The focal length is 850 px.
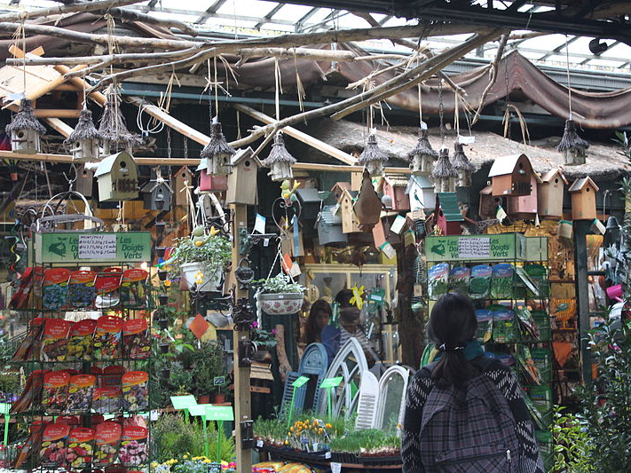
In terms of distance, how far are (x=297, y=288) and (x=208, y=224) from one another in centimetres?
83

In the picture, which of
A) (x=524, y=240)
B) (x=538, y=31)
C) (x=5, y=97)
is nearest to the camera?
(x=538, y=31)

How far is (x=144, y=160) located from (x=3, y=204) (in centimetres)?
212

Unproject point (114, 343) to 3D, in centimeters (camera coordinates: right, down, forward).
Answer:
(-115, 62, 490)

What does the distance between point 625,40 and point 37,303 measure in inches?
140

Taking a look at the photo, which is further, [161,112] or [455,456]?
[161,112]

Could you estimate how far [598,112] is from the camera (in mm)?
9840

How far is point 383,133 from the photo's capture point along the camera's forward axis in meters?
8.52

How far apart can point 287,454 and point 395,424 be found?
0.90 metres

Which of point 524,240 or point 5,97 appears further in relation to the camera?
point 5,97

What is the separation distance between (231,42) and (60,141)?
4288 mm

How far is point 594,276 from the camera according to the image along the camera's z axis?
9724 mm

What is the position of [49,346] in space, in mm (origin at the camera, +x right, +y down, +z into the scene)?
(-1497, 619, 4813)

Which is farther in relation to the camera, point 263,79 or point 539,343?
point 263,79

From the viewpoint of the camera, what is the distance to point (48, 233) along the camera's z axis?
4853mm

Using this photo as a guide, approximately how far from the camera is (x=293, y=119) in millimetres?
5425

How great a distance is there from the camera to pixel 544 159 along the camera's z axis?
8.65m

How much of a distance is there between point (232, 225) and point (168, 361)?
2511mm

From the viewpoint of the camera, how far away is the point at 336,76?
8.69 meters

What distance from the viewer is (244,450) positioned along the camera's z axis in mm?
5451

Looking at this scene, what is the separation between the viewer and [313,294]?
8.87 meters

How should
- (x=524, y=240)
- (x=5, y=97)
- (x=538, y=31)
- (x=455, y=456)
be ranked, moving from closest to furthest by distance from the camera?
(x=455, y=456) → (x=538, y=31) → (x=524, y=240) → (x=5, y=97)

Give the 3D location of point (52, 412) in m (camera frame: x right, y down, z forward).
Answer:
(-1.46, 0.98, 4.75)
